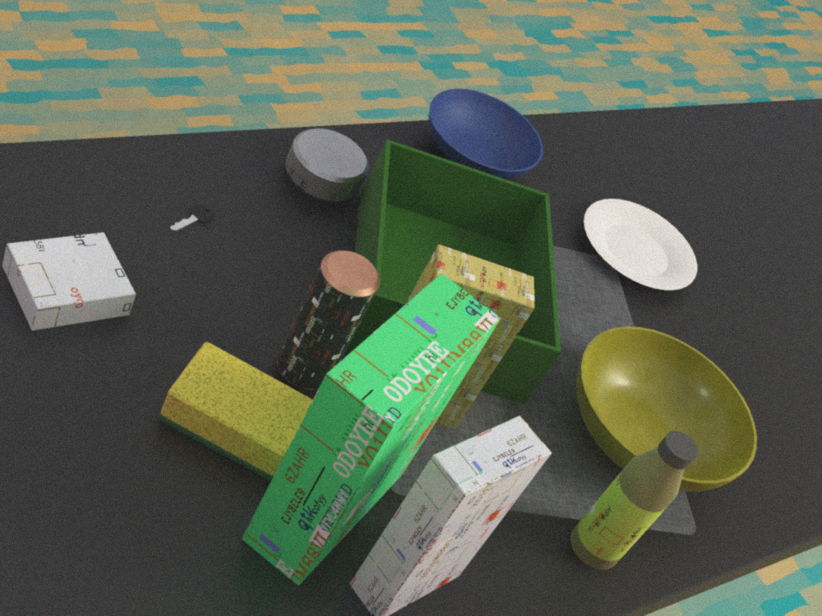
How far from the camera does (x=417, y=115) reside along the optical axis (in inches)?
116.21

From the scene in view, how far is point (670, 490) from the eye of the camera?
102.9 centimetres

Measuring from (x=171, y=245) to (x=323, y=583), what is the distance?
37.4cm

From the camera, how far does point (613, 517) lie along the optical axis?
1.060 m

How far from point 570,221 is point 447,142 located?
0.179m

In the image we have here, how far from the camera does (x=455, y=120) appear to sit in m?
1.486

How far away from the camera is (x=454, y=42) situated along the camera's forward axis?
3.248 meters

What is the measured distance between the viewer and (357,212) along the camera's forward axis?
1315mm

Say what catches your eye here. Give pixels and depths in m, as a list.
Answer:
- can [327, 318]: 1.050 m
- bowl [484, 133]: 1.498 m

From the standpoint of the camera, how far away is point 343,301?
3.393 ft

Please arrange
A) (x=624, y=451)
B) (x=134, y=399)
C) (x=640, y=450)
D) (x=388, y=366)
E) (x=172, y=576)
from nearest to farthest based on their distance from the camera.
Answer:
(x=388, y=366) → (x=172, y=576) → (x=134, y=399) → (x=624, y=451) → (x=640, y=450)

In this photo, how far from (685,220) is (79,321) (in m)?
0.802

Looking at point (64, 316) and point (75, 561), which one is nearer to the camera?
point (75, 561)

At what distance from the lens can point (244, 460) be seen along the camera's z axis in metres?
1.029

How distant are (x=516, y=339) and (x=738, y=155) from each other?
0.711 meters

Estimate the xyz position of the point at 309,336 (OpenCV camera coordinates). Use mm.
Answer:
(-88, 25, 1069)

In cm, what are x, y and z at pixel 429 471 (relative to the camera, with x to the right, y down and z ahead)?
(1.3, 11.7, 88.3)
